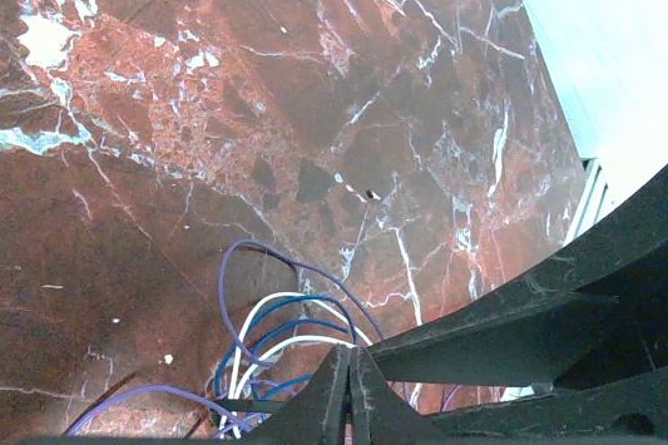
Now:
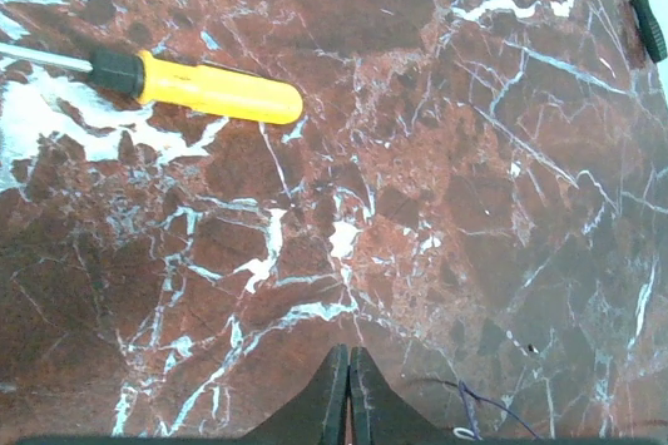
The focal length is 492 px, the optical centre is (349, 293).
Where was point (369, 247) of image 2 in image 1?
[96, 57]
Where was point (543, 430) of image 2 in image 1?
[400, 285]
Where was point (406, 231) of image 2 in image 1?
[159, 41]
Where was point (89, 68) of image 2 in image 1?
out of view
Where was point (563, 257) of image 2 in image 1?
[397, 93]
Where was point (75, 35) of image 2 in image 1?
out of view
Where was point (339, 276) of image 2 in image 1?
[48, 93]
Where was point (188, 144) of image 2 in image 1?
out of view
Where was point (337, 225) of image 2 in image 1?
[30, 20]
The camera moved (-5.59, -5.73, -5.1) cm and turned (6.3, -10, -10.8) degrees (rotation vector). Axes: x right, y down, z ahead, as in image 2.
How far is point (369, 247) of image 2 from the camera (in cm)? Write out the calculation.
Same point in image 1: (96, 57)
Lens distortion: small
Without the rotation = (96, 57) rotated by (-6.3, 10, 10.8) degrees = (243, 102)
Disparity in y = 102 - 247 = -145 px
Pixels from centre = 102 - 293 = -191 px
Depth = (focal length * move down - pixels from centre * move ahead) / disparity = (492 * (-5.73) - (-191) * (-5.1)) / (-145) = (-2819.16 - 974.1) / (-145) = -3793.26 / (-145) = 26.2 cm
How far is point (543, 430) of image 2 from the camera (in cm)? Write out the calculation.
Same point in image 1: (400, 285)
Lens distortion: small
Without the rotation = (400, 285) rotated by (-6.3, 10, 10.8) degrees = (485, 358)
Disparity in y = 358 - 430 = -72 px
Pixels from centre = 358 - 293 = 65 px
Depth = (focal length * move down - pixels from centre * move ahead) / disparity = (492 * (-5.73) - 65 * (-5.1)) / (-72) = (-2819.16 - (-331.5)) / (-72) = -2487.66 / (-72) = 34.6 cm
